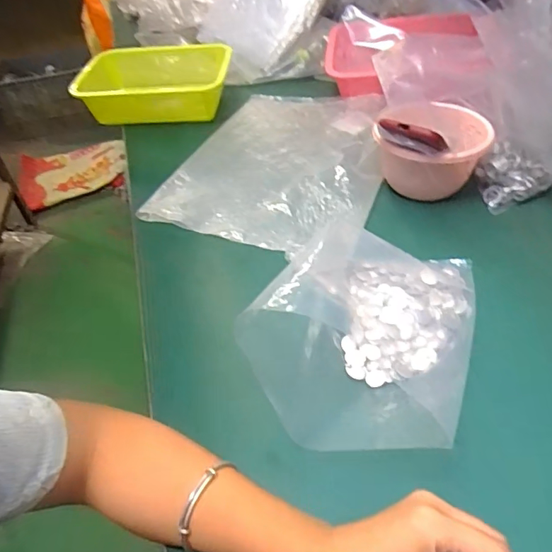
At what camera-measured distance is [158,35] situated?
104.5cm

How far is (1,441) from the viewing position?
300mm

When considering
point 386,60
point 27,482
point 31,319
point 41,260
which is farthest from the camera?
point 41,260

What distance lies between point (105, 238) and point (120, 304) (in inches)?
11.41

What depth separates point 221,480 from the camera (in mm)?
341

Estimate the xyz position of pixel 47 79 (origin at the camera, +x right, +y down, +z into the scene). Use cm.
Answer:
(-118.9, -102.3, 246.2)

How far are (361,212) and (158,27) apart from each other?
0.707 metres

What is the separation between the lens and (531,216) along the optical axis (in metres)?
0.624

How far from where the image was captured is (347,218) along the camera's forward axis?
62.2cm

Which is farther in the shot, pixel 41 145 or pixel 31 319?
pixel 41 145

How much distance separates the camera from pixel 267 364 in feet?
1.288

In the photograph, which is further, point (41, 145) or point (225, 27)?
point (41, 145)

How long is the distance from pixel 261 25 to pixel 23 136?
2.086m

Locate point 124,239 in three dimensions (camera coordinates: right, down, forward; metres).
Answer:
(-0.560, -0.135, 1.756)

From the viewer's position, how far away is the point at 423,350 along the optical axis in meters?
0.459

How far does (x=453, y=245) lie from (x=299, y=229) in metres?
0.193

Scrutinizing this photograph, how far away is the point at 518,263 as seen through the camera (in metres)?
0.578

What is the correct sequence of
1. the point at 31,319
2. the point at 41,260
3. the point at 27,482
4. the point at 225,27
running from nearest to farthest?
1. the point at 27,482
2. the point at 225,27
3. the point at 31,319
4. the point at 41,260

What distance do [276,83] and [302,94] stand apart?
0.077m

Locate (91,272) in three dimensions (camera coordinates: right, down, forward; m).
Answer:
(-0.665, -0.011, 1.707)

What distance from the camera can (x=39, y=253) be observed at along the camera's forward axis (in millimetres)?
1781

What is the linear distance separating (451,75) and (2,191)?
1.637m

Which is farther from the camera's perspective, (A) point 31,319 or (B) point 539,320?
(A) point 31,319
